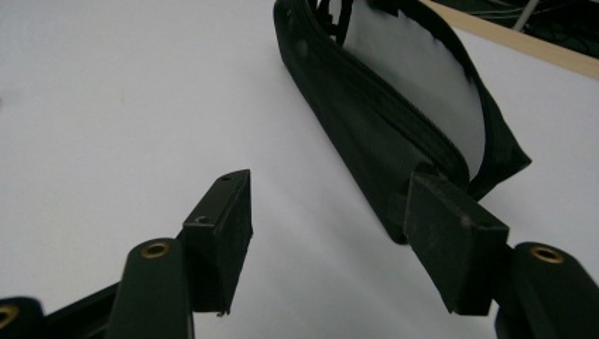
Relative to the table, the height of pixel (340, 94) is 4.5 cm.
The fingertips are 7.6 cm off the table.
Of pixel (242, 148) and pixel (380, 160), pixel (242, 148) is lower.
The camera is 16.9 cm above the table.
